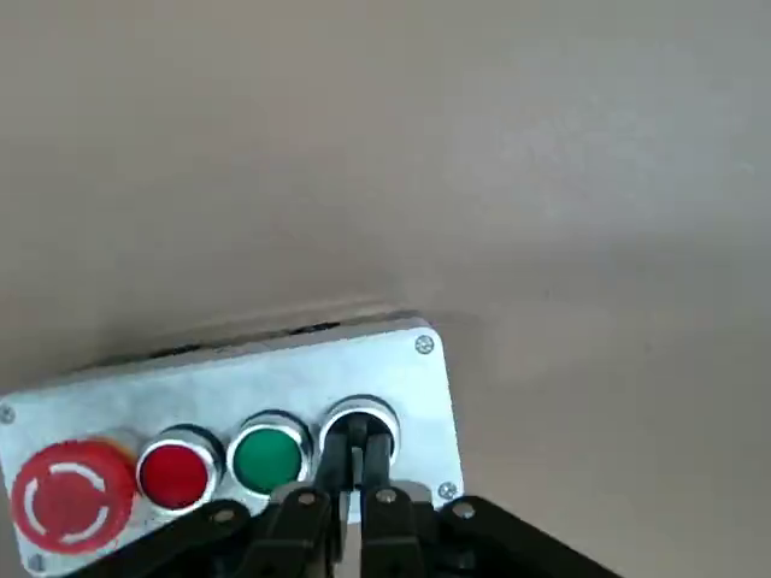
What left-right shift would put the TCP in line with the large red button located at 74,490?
From here, 9 cm to the left.

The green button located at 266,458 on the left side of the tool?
yes

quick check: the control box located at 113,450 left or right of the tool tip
Left.

